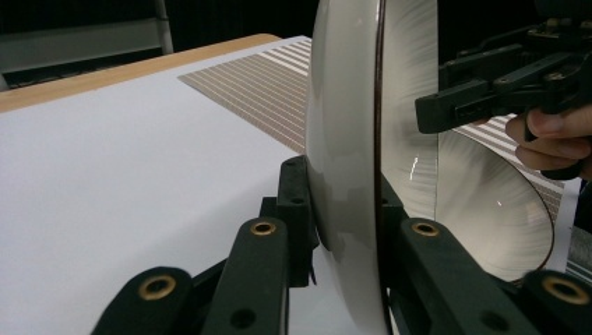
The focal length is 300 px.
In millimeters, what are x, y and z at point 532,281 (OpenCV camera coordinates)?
(47, 23, 60)

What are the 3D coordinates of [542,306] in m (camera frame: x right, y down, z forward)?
(0.045, 0.025, 0.055)

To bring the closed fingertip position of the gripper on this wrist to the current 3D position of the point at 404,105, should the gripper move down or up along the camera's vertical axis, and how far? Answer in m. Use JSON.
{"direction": "up", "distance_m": 0.048}

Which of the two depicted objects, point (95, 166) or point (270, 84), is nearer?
point (95, 166)

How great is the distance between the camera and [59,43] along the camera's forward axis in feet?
4.381

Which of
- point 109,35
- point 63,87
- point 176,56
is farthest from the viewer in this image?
point 109,35

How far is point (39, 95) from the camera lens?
0.363 m

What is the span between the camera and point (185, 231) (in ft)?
0.753

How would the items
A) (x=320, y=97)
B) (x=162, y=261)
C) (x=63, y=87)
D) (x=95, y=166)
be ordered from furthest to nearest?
(x=63, y=87) → (x=95, y=166) → (x=162, y=261) → (x=320, y=97)

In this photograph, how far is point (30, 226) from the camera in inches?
8.64

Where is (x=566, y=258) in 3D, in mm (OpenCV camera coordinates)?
(219, 74, 244)

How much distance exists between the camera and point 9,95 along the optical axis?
361 millimetres

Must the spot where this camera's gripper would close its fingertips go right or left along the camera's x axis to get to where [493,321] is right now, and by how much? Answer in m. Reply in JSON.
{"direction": "right", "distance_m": 0.022}

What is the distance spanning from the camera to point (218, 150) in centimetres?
30.7

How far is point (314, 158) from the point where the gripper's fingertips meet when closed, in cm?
3.3

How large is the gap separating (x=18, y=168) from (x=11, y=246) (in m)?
0.091

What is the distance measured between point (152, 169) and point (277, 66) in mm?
275

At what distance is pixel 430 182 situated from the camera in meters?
0.213

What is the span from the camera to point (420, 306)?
0.065 metres

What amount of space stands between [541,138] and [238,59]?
1.349 feet

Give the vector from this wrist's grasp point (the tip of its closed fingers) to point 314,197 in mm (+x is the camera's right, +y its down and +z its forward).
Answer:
(-4, 1, -27)

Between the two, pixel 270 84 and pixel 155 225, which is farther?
pixel 270 84

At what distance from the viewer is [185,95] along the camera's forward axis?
0.384 metres

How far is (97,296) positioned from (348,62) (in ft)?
0.678

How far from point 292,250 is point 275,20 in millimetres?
1363

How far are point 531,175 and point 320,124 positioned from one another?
0.359m

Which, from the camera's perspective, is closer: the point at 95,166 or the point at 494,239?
the point at 494,239
